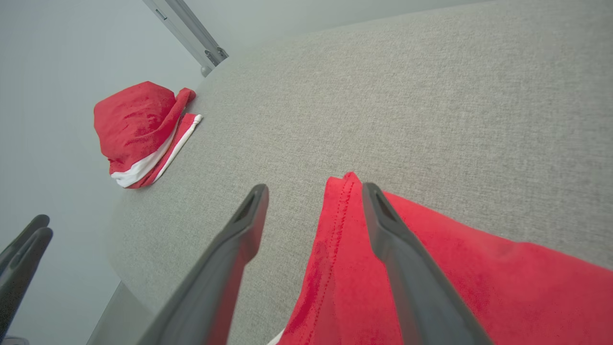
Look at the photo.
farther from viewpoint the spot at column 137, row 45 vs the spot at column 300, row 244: the spot at column 137, row 45
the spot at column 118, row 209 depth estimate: 421 mm
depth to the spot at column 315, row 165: 241 mm
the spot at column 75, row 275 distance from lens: 663 mm
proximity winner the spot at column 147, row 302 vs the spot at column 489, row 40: the spot at column 489, row 40
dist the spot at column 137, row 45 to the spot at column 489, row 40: 895 mm
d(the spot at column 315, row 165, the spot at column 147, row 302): 280 mm
